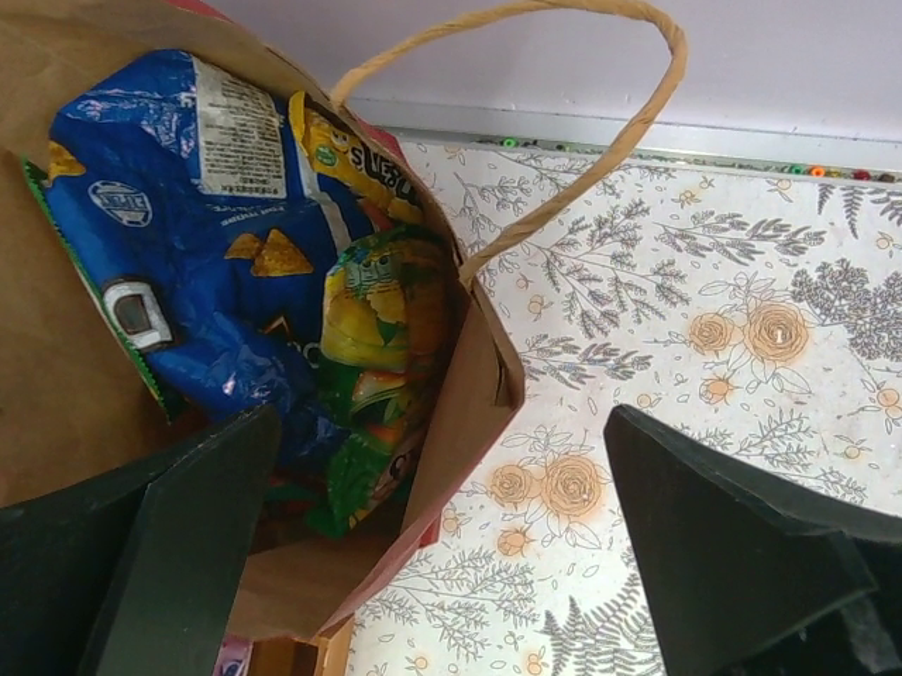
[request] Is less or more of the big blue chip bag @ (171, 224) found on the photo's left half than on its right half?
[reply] more
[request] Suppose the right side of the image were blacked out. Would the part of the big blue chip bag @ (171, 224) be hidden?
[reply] no
